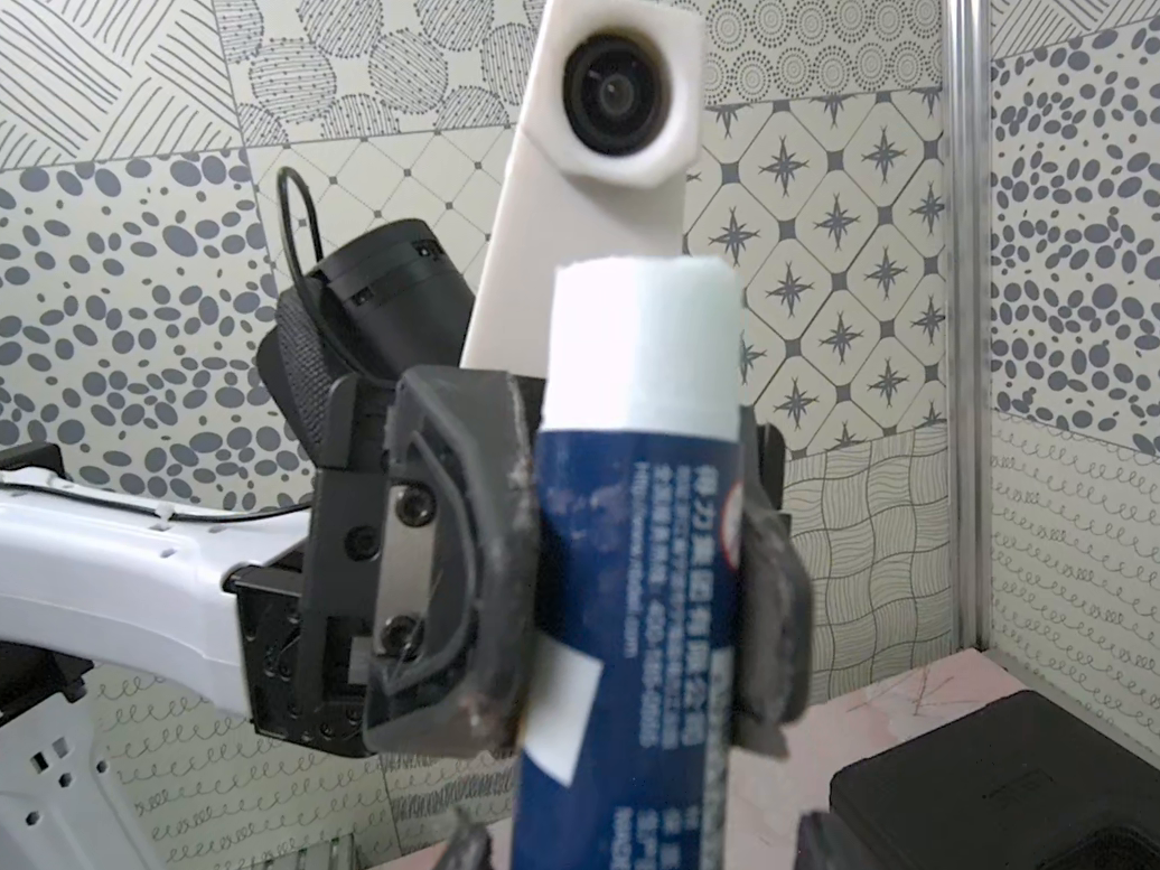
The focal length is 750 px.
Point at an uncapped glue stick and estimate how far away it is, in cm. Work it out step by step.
Position in the image: (642, 354)
Opposite edges: (532, 683), (730, 693)
Apparent span = √((730 − 532)² + (693 − 683)²) = 198 px
Real span ≈ 2.2 cm
Depth = focal length × real span ÷ apparent span = 750 × 2.2 ÷ 198 = 8.3 cm
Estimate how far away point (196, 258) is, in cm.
58.7
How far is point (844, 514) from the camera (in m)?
0.842
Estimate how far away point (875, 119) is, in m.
0.758
